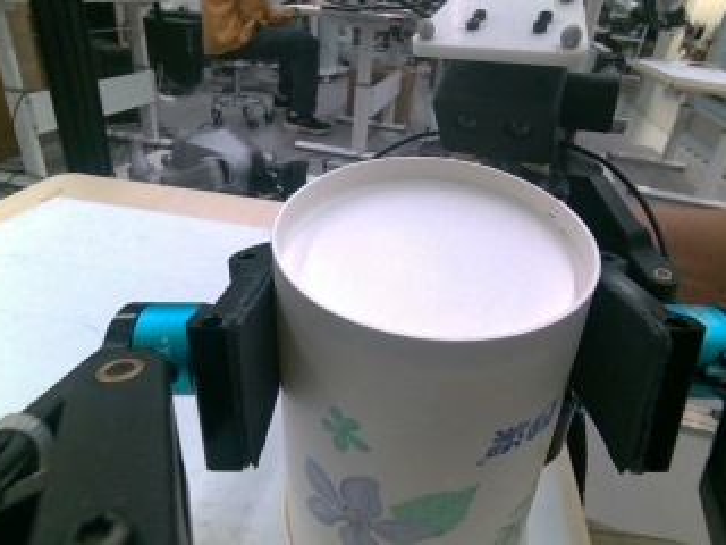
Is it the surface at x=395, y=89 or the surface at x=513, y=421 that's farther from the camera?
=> surface at x=395, y=89
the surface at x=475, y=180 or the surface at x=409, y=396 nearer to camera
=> surface at x=409, y=396
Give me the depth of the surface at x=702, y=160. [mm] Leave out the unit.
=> 3141
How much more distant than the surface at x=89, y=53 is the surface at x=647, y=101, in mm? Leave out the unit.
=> 2554
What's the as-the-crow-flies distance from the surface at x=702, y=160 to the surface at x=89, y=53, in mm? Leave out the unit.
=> 3483
